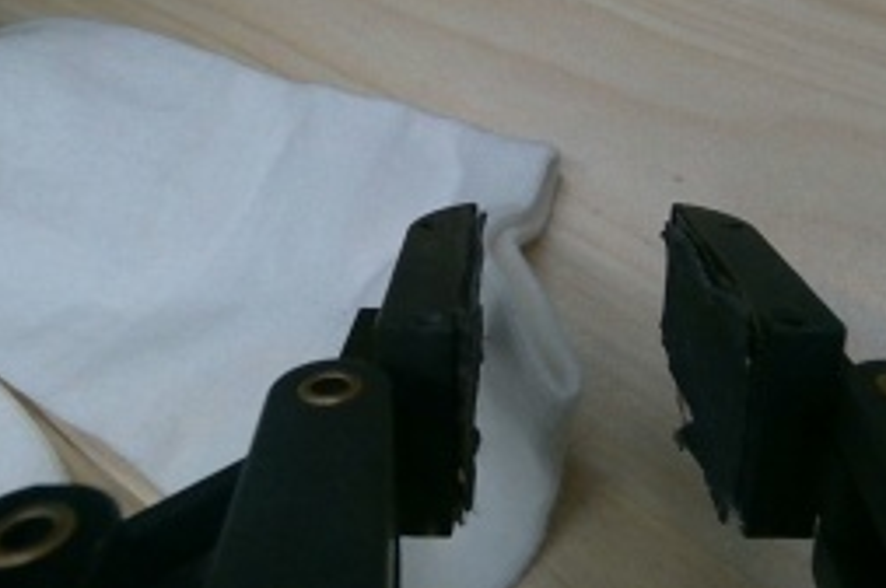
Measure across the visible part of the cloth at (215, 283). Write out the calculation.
Physical size ≈ 8.1 cm
Endpoints: (116, 450), (331, 88)
Size in the image = √((331 − 116)² + (450 − 88)²) = 421 px
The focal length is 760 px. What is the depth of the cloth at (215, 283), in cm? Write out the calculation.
Depth = focal length × physical size ÷ size in the image = 760 × 8.1 ÷ 421 = 14.6 cm
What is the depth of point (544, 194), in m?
0.142
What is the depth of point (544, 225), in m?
0.141
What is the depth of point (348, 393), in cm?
6.8
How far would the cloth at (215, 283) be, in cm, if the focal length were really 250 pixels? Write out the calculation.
Depth = focal length × physical size ÷ size in the image = 250 × 8.1 ÷ 421 = 4.8 cm
